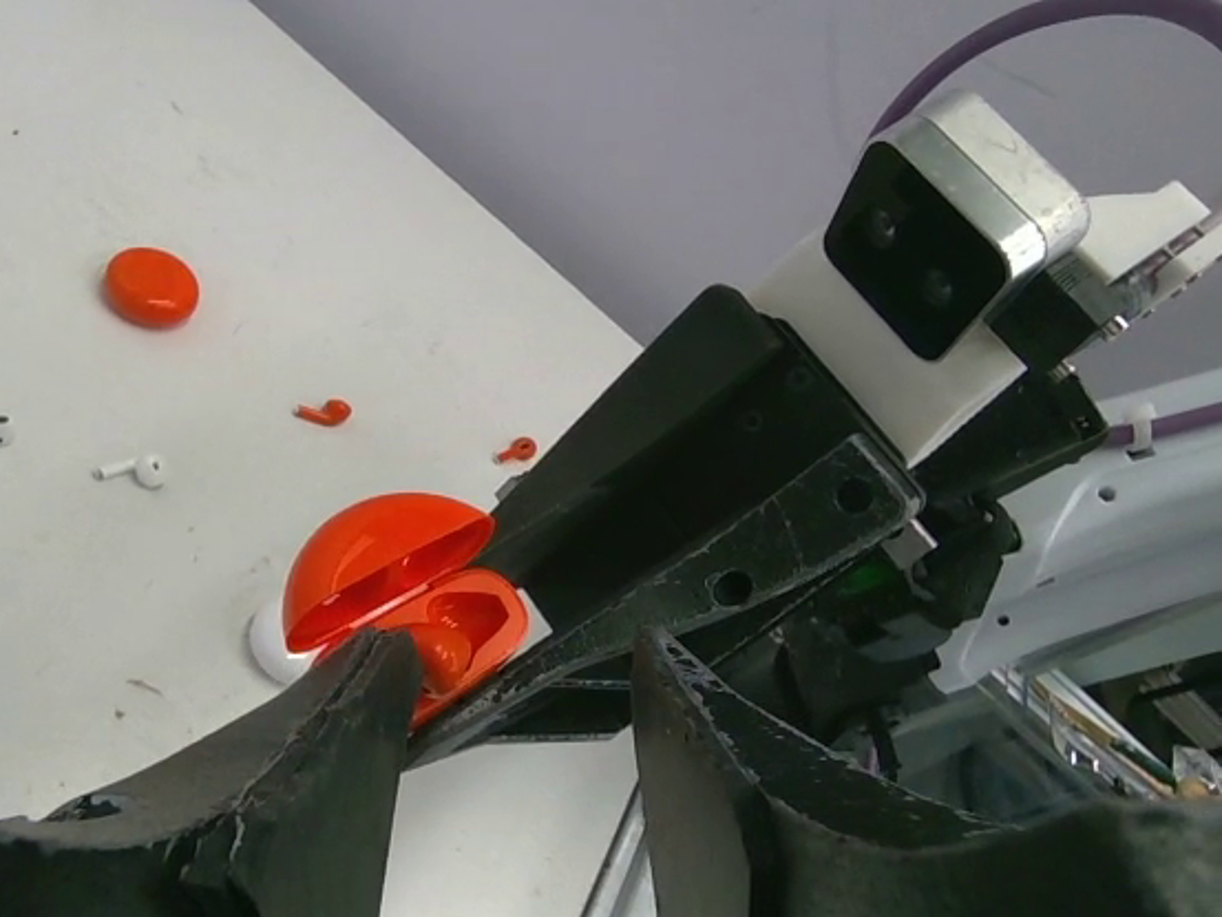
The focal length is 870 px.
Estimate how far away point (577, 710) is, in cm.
21.2
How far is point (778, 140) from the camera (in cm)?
62.7
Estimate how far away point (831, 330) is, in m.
0.208
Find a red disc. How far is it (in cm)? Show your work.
Location: (153, 288)
Edge pixels: (104, 287), (197, 287)
Apparent size = 197 - 104 = 93 px
Actual size ≈ 4.8 cm
Distance from the camera = focal length · actual size / apparent size = 870 · 4.8 / 93 = 44.9 cm
